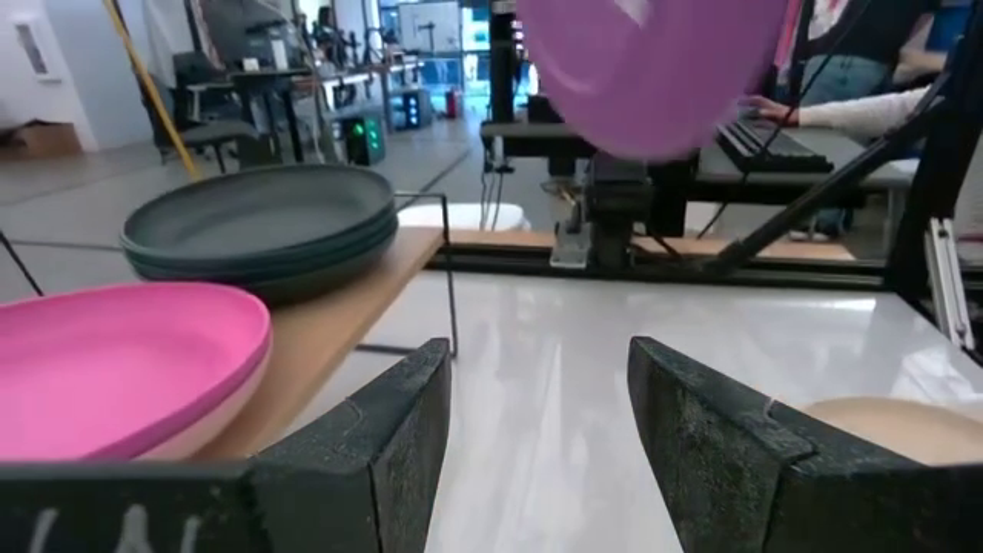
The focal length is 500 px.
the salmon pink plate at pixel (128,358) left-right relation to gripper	left
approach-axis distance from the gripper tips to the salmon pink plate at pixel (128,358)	6.1 inches
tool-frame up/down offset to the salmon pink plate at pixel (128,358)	down: 3.3 inches
